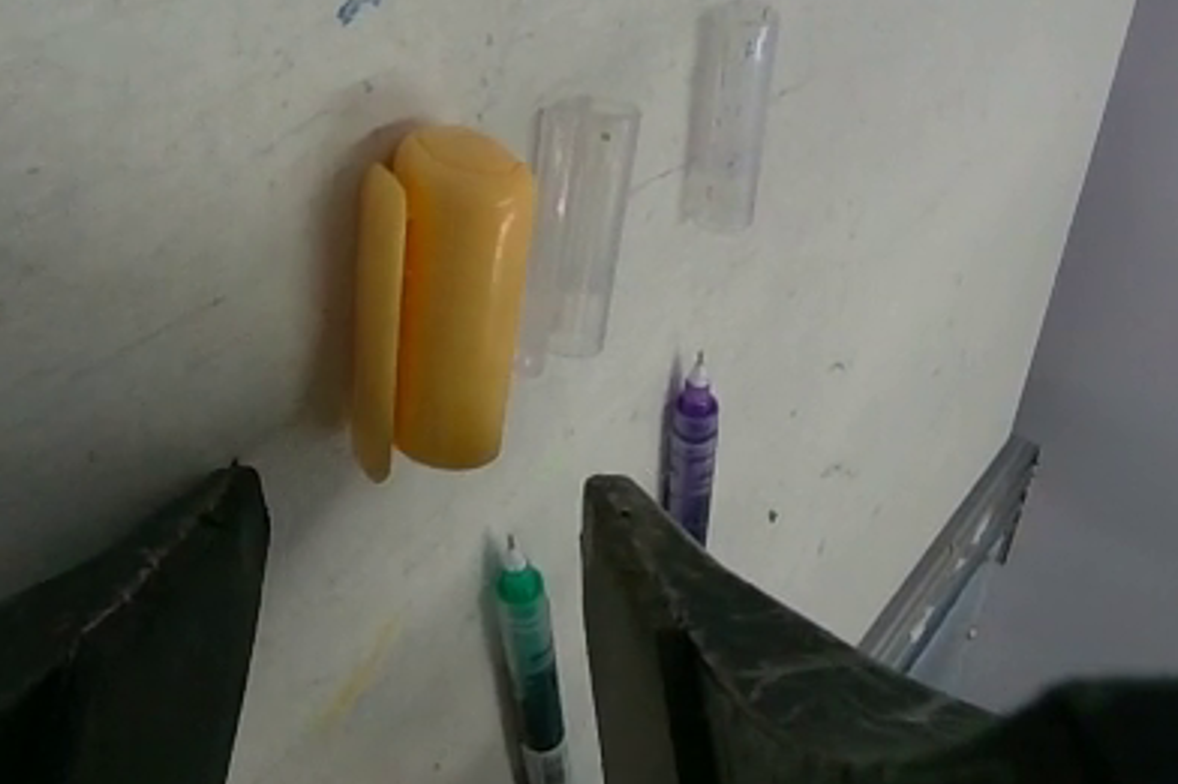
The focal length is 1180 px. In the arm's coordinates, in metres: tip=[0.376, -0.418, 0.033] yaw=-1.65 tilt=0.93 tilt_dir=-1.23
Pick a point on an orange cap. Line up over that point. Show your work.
Orange cap: pixel (455, 304)
Going straight down, the gripper lands at: (351, 466)
Error right in the picture: about 0.009 m
Error up in the picture: about 0.024 m
Picture right, in the arm's axes = (cos(yaw), sin(yaw)) = (cos(-1.65), sin(-1.65)) = (-0.079, -0.997)
Picture up, in the arm's axes = (-sin(yaw), cos(yaw)) = (0.997, -0.079)
Move = error right * picture right + error up * picture up = 0.009 * (-0.079, -0.997) + 0.024 * (0.997, -0.079) = (0.023, -0.011) m
Goal = tip + move = (0.376, -0.418) + (0.023, -0.011) = (0.399, -0.429) m
Distance to move = sqrt(0.023^2 + (-0.011)^2) = 0.025 m
Already lined up (within 0.02 m)? 0.025 >= 0.02, so no
